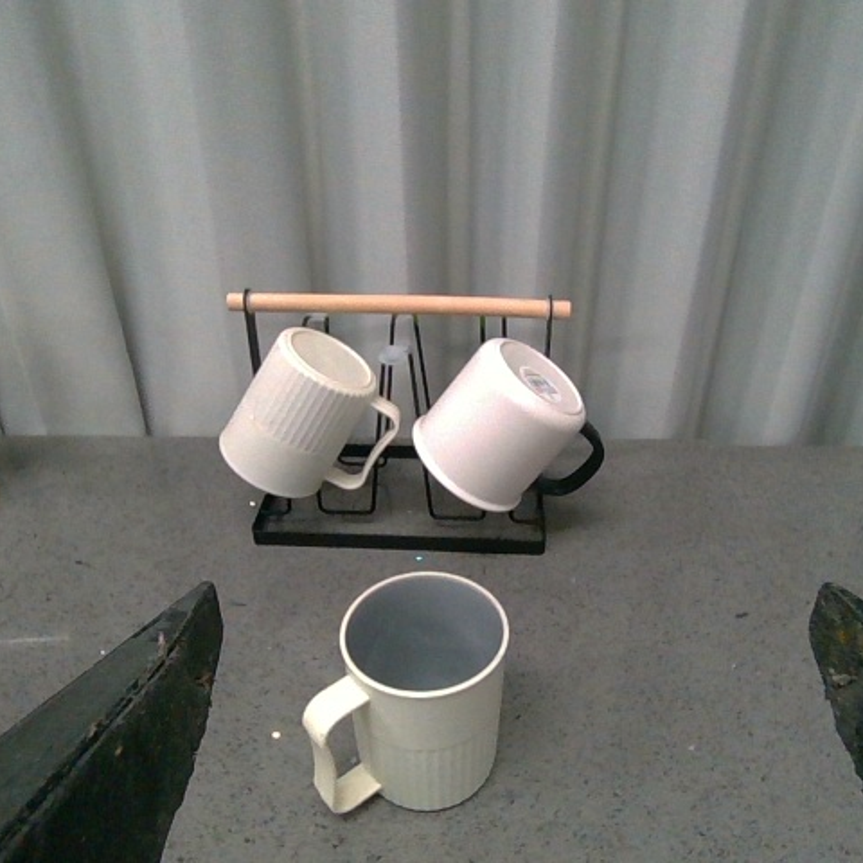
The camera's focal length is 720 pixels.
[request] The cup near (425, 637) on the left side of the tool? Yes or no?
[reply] yes
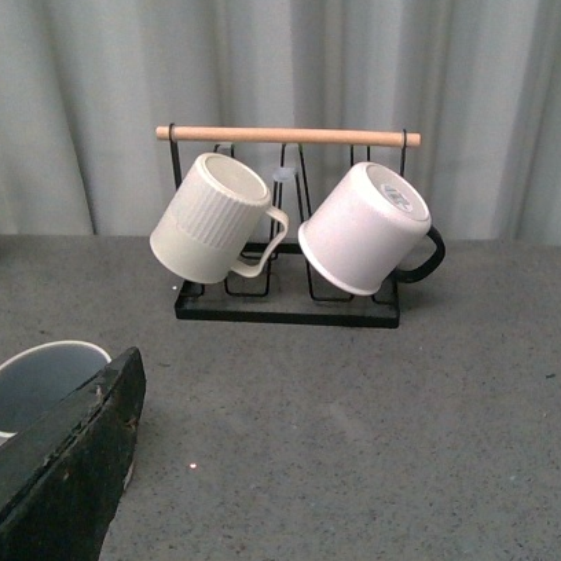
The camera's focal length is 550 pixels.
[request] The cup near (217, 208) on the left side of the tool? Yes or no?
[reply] yes
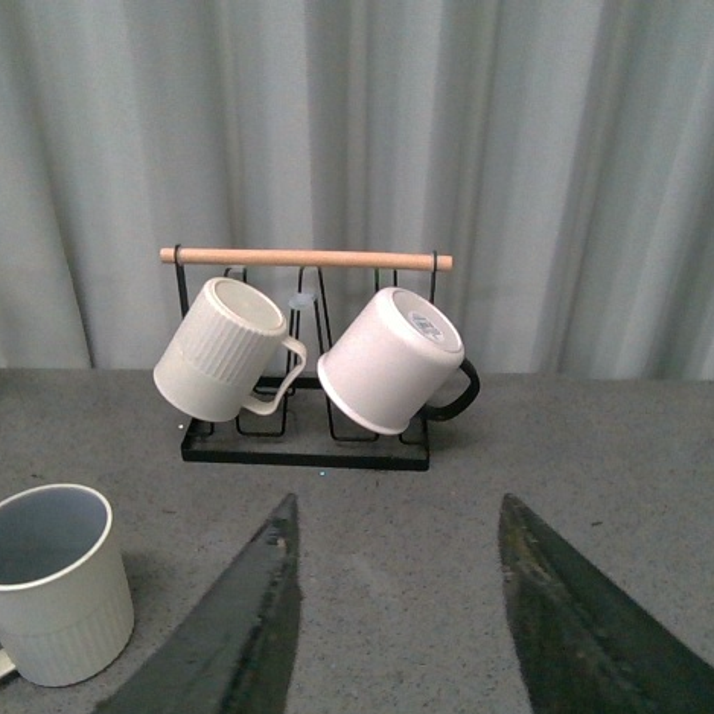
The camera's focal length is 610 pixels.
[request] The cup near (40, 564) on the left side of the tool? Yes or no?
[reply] yes
